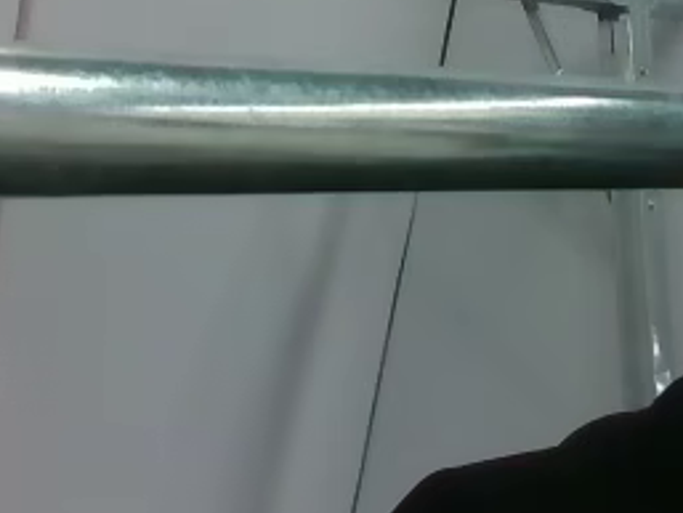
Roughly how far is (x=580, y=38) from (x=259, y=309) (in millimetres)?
309

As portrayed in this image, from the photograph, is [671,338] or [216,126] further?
[671,338]

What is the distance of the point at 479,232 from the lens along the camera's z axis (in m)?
1.261

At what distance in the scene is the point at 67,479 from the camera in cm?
112.6

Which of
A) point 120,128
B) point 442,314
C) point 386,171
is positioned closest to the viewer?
point 120,128

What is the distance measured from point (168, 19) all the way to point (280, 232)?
0.215 metres

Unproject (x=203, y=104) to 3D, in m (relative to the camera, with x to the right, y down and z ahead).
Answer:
(-0.025, -0.027, 0.289)

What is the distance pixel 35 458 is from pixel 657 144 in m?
0.780

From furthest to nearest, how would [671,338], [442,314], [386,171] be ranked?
[442,314]
[671,338]
[386,171]

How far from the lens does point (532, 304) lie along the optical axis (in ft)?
4.031

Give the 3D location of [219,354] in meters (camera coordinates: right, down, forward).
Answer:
(-0.090, 0.072, 1.199)

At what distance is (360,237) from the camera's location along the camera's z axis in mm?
1276

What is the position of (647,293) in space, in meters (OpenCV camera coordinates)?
(0.194, 0.023, 1.041)

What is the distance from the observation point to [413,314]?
132.2 cm

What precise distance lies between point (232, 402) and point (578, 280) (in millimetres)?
272

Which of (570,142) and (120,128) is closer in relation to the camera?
(120,128)

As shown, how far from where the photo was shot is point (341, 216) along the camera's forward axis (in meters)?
1.253

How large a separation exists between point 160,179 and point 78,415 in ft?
2.784

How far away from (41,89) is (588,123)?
148 mm

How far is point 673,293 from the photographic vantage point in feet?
3.647

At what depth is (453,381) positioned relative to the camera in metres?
1.297

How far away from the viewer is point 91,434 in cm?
112.9
